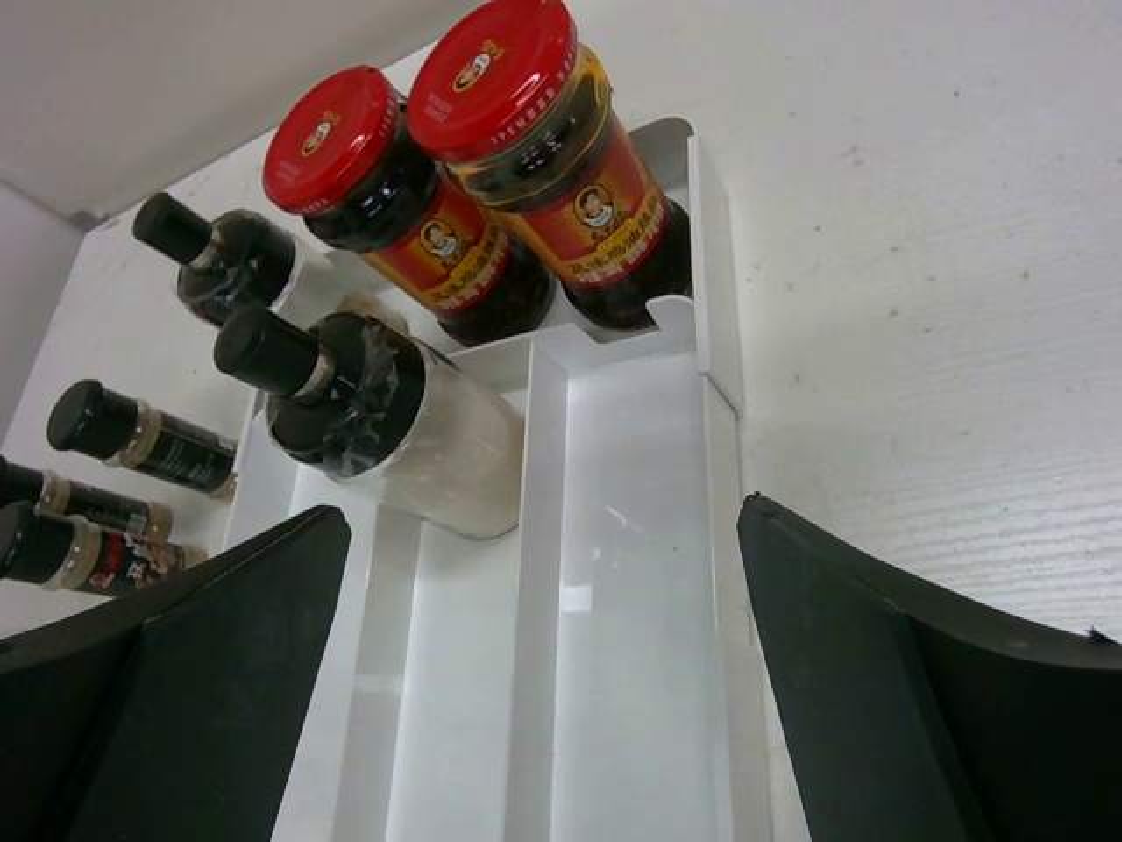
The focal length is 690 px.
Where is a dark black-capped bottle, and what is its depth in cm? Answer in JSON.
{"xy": [48, 551], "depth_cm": 35.0}
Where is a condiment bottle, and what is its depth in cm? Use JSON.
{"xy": [369, 407], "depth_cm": 23.3}
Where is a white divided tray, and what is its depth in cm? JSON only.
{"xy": [523, 688], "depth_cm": 25.8}
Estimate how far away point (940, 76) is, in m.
0.298
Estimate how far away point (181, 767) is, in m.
0.084
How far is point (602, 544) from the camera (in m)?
0.290
